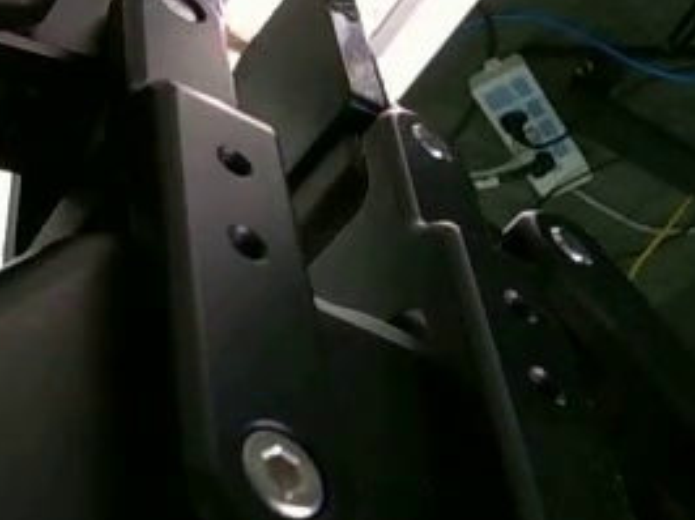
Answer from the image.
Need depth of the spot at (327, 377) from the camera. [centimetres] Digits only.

8

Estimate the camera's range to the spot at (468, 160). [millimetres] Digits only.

1476

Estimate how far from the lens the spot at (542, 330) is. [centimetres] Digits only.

11

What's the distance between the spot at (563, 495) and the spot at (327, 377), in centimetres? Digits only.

2

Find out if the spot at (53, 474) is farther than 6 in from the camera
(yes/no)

No

